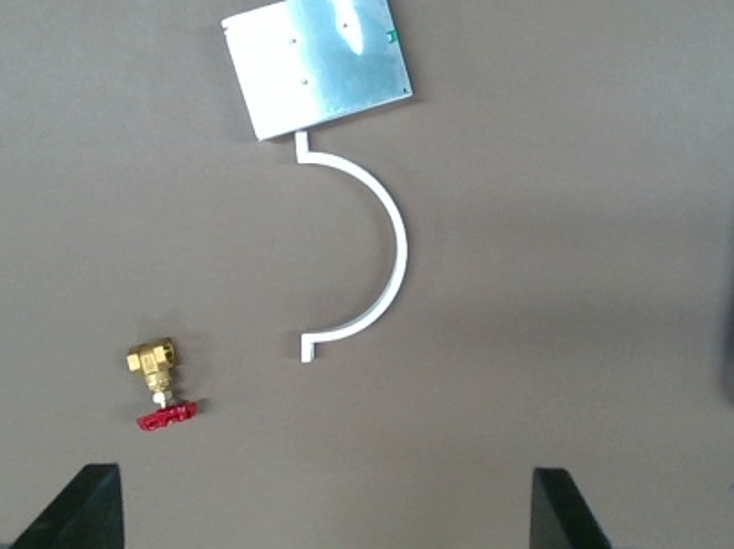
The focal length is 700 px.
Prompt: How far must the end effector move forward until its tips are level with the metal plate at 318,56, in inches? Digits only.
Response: 15.9

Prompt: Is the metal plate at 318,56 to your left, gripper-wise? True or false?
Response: true

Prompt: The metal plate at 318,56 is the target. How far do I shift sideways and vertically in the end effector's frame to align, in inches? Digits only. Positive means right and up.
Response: [-1.2, 6.9]

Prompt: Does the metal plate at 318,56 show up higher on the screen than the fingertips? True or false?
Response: true

